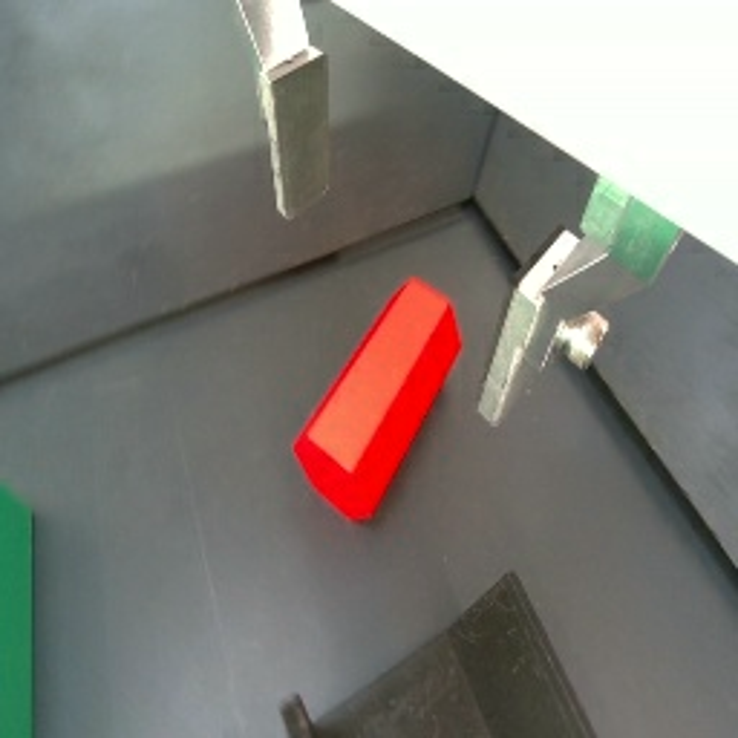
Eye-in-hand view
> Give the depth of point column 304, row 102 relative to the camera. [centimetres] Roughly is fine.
About 14 centimetres.
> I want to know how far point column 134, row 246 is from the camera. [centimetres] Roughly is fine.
About 29 centimetres.
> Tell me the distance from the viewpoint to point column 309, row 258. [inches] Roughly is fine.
About 13 inches.
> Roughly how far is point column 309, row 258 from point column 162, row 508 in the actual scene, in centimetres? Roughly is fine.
About 16 centimetres.
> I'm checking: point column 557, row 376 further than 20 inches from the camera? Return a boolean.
False
